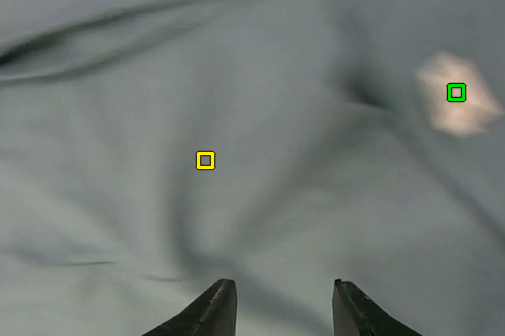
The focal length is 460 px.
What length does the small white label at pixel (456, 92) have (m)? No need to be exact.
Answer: 0.04m
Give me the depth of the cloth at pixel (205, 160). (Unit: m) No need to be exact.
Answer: 0.22m
